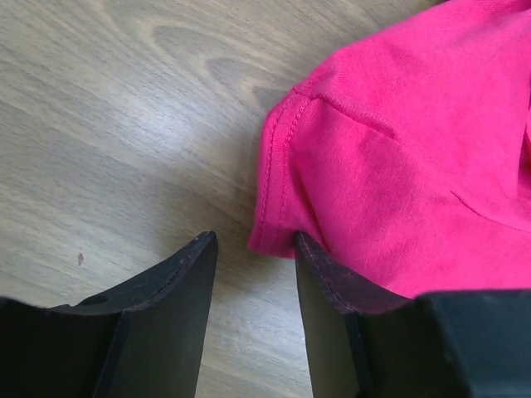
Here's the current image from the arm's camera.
[request] how far left or right do the fingers have to go to be in line with the pink cloth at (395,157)
[1] left: 0.059 metres
[2] right: 0.059 metres
[reply] 2
[request] How far is it, along the gripper's heading, from the fingertips to the pink cloth?
[1] 0.018 metres
[2] 0.073 metres
[3] 0.146 metres
[4] 0.036 metres
[reply] 1
